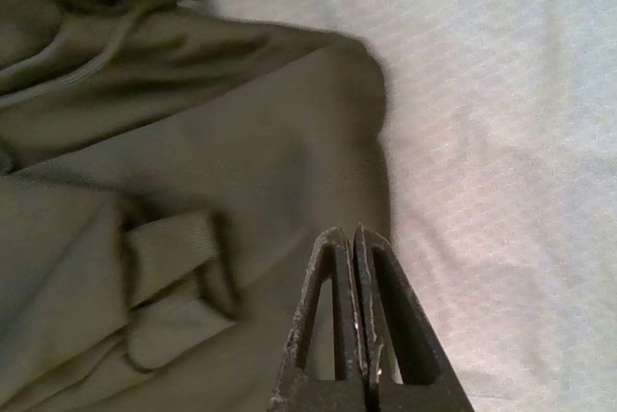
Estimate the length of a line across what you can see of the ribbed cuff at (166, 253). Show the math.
Actual span ~ 3.3 cm
Edge pixels: (153, 222), (178, 280)
Span in the image = sqrt((178 - 153)**2 + (280 - 222)**2) = 63 px
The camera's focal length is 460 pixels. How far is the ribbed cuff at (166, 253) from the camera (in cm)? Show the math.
Depth = focal length * actual span / span in the image = 460 * 3.3 / 63 = 24.1 cm
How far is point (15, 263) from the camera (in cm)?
25.6
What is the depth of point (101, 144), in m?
0.246
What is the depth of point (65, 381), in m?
0.249
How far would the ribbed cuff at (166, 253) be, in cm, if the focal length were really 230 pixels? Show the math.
Depth = focal length * actual span / span in the image = 230 * 3.3 / 63 = 12.0 cm
